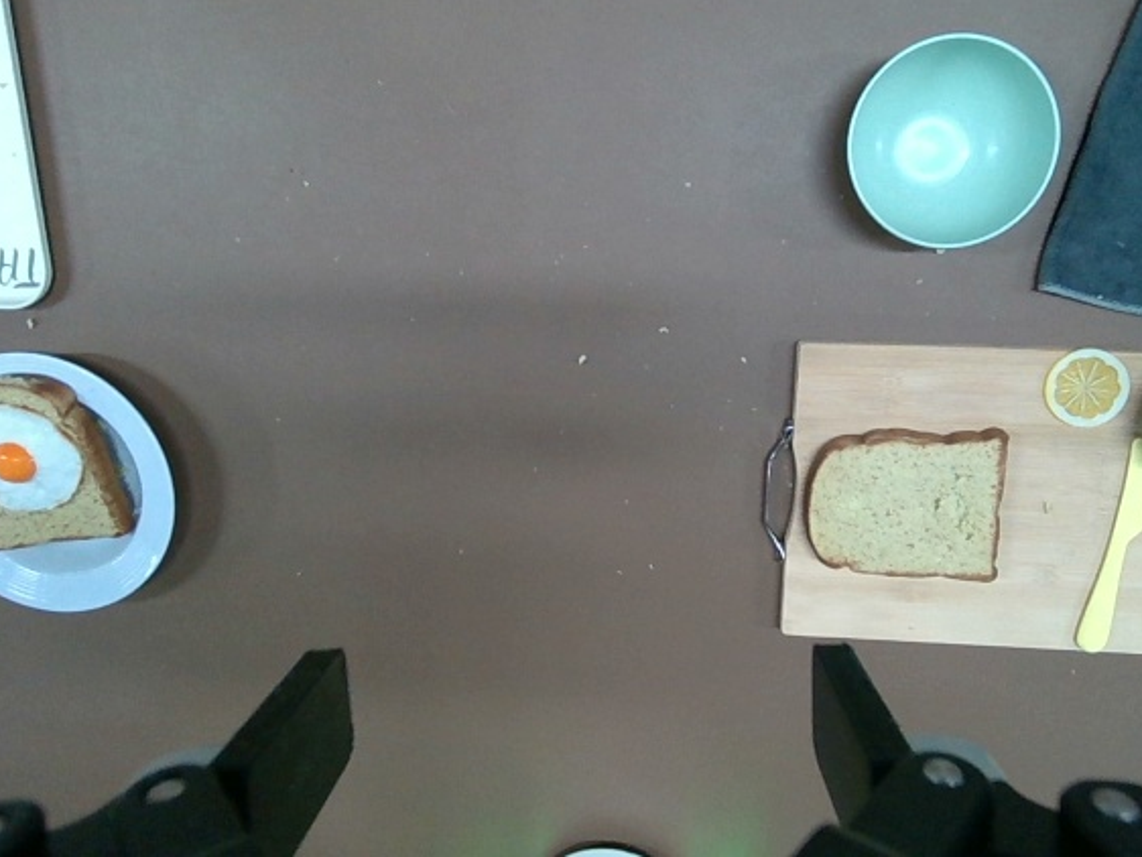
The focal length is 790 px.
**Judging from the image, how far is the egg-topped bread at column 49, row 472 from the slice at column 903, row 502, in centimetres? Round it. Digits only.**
67

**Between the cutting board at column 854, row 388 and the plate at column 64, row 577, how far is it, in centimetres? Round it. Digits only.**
67

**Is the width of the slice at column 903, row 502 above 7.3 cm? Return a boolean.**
True

